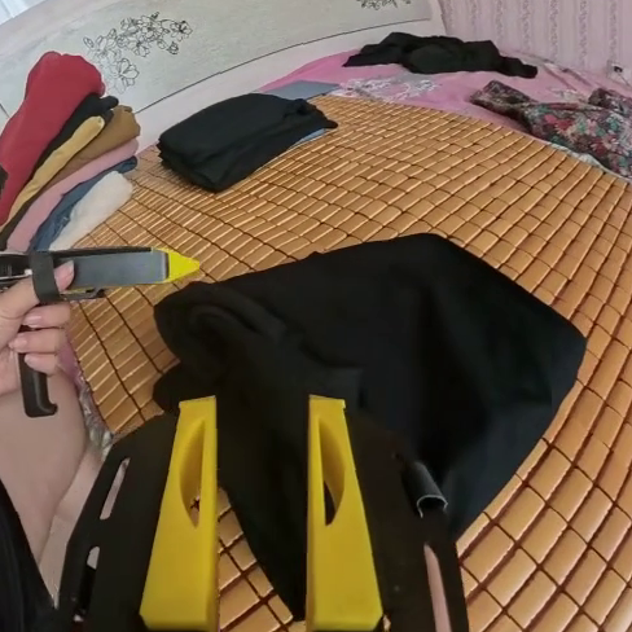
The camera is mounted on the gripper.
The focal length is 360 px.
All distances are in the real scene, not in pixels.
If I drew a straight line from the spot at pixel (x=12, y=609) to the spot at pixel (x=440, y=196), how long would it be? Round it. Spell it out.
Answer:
Sixty-nine centimetres.
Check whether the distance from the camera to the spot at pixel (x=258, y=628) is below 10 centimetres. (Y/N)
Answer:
N.
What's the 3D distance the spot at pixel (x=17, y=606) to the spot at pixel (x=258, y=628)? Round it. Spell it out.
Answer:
Twenty-four centimetres.
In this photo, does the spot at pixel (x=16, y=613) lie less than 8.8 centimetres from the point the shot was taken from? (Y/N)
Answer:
N.
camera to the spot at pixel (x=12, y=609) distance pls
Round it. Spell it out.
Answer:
Seventeen centimetres.
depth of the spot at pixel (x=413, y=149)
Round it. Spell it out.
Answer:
Sixty-one centimetres.
